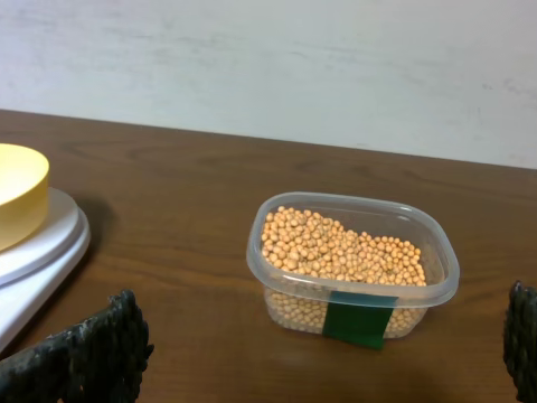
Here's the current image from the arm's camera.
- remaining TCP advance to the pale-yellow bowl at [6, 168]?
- About 223 millimeters
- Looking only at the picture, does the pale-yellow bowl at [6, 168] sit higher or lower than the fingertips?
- Higher
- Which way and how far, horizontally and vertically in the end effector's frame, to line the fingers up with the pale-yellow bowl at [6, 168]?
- 273 millimeters to the left; 34 millimeters down
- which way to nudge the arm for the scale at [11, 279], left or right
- Left
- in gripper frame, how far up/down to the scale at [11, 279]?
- 94 millimeters down
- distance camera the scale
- About 267 millimeters
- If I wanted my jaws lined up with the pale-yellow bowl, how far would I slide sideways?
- 273 millimeters to the left
